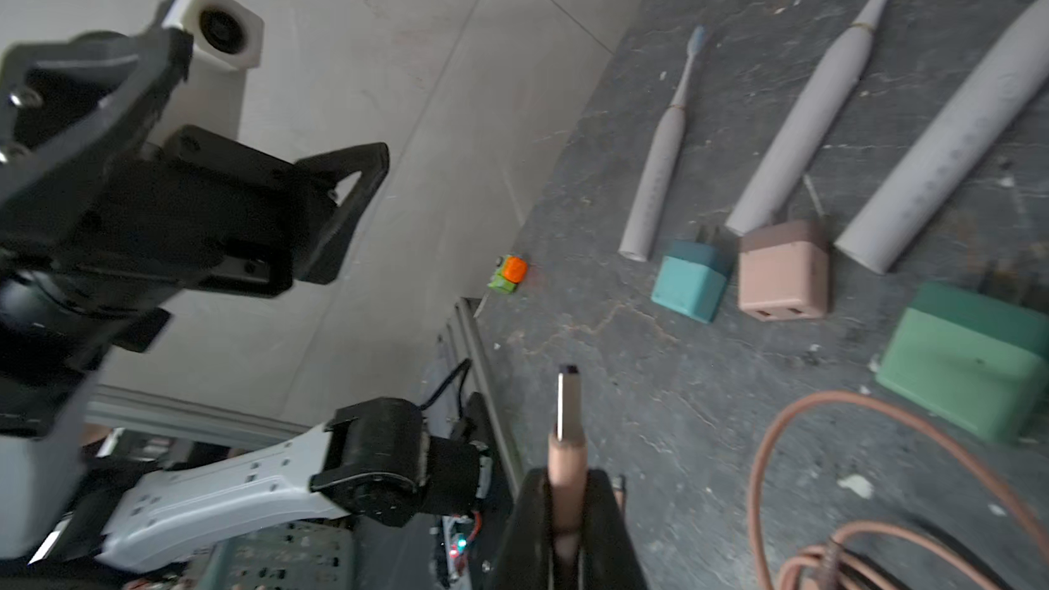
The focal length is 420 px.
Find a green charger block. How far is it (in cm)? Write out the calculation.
Position in the image: (974, 352)
Opposite edges: (943, 417), (1001, 301)
Span in the image = sqrt((1001 - 943)^2 + (417 - 301)^2) = 130 px
True span: about 4.3 cm
Depth = focal length * true span / span in the image = 420 * 4.3 / 130 = 13.9 cm
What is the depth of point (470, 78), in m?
0.597
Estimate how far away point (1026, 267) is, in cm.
16.7
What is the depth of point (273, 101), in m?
0.522
